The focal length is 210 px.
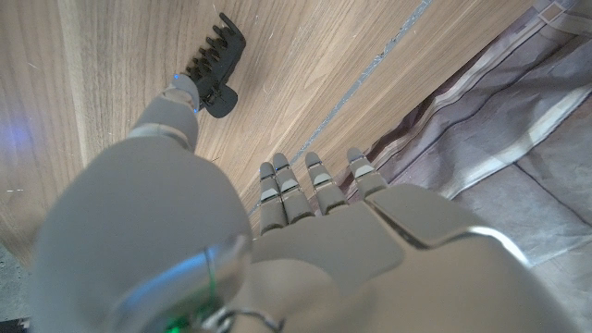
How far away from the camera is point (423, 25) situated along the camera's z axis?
1.023ft

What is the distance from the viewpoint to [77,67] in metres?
0.188

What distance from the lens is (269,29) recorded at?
8.95 inches

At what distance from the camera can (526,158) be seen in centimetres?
39.7

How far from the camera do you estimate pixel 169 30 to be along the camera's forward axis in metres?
0.193

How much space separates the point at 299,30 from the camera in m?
0.242

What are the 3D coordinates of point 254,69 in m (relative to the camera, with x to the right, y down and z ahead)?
(-0.046, -0.117, 0.261)

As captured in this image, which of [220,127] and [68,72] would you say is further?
[220,127]

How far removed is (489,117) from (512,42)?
0.431 ft

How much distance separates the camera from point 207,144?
336 mm

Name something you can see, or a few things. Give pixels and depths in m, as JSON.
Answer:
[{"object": "clip", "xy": [215, 61], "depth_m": 0.201}]

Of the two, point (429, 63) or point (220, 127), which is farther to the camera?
point (429, 63)

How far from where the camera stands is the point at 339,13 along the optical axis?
245 mm

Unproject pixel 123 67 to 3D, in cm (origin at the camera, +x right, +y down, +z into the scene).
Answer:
(-16.4, -9.3, 20.3)

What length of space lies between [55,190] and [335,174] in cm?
62.3

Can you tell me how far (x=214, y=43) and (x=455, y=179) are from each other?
51.1 centimetres

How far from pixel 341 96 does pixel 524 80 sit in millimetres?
358
